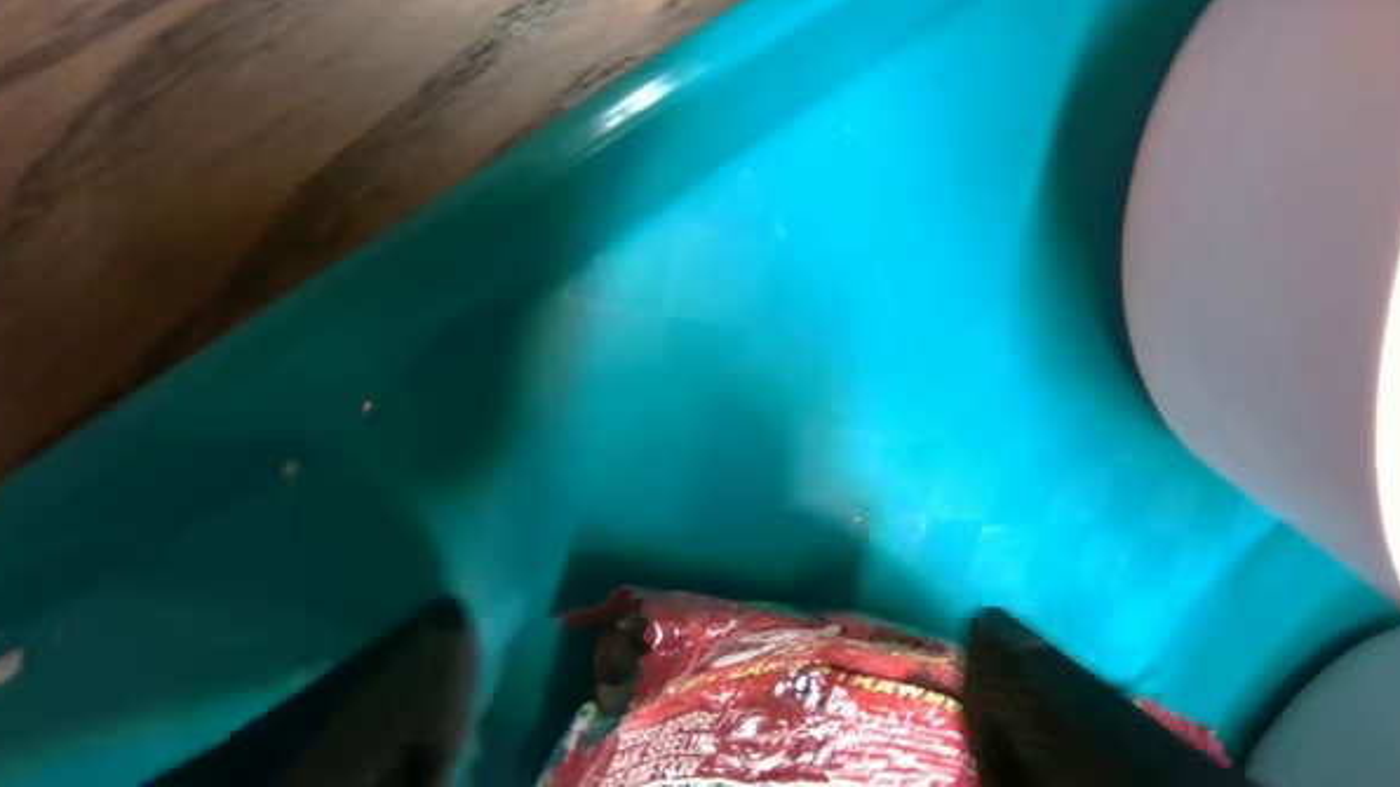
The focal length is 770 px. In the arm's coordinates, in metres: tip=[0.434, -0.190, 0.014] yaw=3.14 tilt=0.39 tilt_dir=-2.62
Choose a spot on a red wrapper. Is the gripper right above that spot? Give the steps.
Red wrapper: at (788, 691)
Going straight down, the gripper lands at: (709, 629)
Offset right in the image ≈ 0.009 m
Offset up in the image ≈ -0.007 m
Image right, in the arm's axes = (cos(yaw), sin(yaw)) = (cos(3.14), sin(3.14)) = (-1.000, 0.002)
Image up, in the arm's axes = (-sin(yaw), cos(yaw)) = (-0.002, -1.000)
Move = offset right * image right + offset up * image up = 0.009 * (-1.000, 0.002) + (-0.007) * (-0.002, -1.000) = (-0.009, 0.007) m
Goal = tip + move = (0.434, -0.190) + (-0.009, 0.007) = (0.425, -0.183) m
Length of the move = sqrt((-0.009)^2 + 0.007^2) = 0.011 m
Lined up (within 0.02 m)? 0.011 < 0.02, so yes
